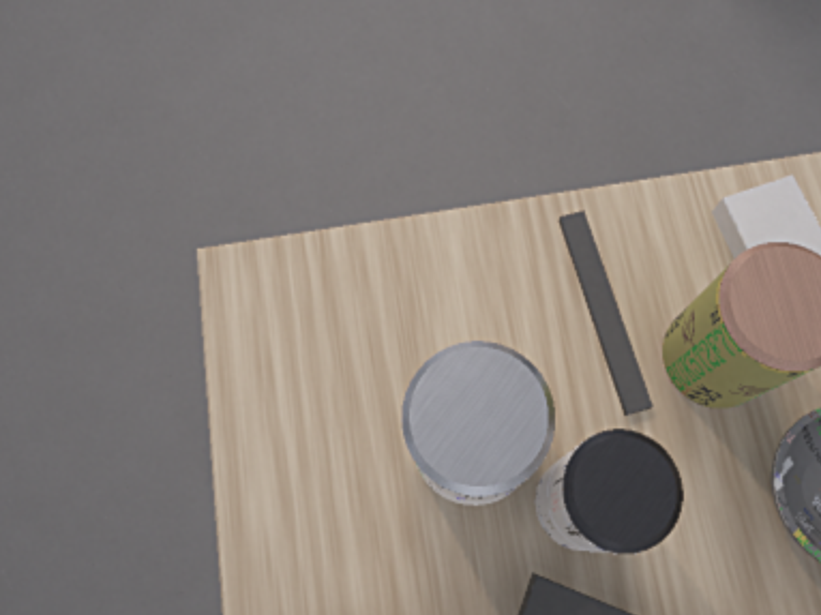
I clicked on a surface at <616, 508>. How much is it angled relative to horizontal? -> 0 degrees
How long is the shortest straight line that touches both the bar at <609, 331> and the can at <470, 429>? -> 6 centimeters
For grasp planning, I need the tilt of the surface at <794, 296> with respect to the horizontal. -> 0 degrees
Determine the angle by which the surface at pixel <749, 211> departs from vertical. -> 90 degrees
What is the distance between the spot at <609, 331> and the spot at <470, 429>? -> 15 centimeters
